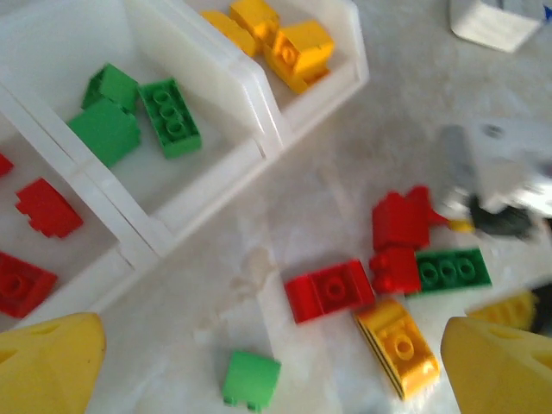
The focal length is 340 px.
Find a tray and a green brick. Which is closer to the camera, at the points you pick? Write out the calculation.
Tray: pixel (258, 142), depth: about 25.2 cm
Green brick: pixel (251, 377), depth: about 20.7 cm
Depths: 20.7 < 25.2
Closer to the camera: green brick
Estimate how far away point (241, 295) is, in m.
0.253
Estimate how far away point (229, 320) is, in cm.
24.6
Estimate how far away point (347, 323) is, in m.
0.256
